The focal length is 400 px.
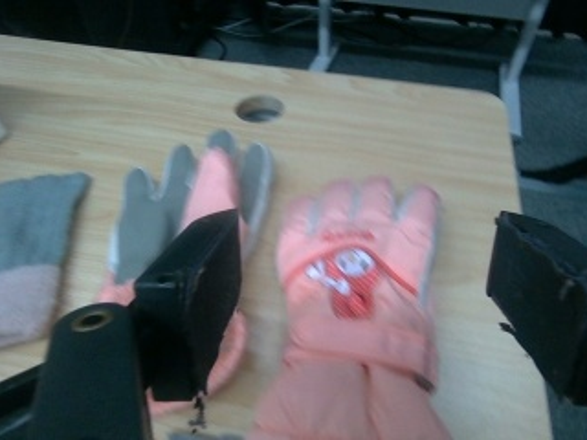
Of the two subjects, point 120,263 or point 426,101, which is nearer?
point 120,263

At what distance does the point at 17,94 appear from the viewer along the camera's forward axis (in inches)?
17.68

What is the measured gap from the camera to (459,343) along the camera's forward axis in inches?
9.31

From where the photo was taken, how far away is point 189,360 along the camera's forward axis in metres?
0.072

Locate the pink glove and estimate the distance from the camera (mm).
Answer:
(354, 266), 228 mm

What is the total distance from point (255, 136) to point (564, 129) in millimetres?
1362

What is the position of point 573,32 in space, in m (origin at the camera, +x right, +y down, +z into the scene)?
(1.226, -0.826, 1.642)

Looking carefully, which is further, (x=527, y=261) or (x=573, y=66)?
(x=573, y=66)

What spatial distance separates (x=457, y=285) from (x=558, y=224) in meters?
0.999

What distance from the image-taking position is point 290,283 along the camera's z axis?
0.242 m

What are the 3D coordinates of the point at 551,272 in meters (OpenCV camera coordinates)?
(0.049, 0.010, 0.071)

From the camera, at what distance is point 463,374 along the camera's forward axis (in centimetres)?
22.4

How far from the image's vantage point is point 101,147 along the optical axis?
382mm

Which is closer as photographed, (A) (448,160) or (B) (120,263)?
(B) (120,263)

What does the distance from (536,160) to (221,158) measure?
1239mm

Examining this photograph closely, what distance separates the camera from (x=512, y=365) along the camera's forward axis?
0.225 metres

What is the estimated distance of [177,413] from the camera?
0.733ft

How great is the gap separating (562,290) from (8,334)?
30.2cm
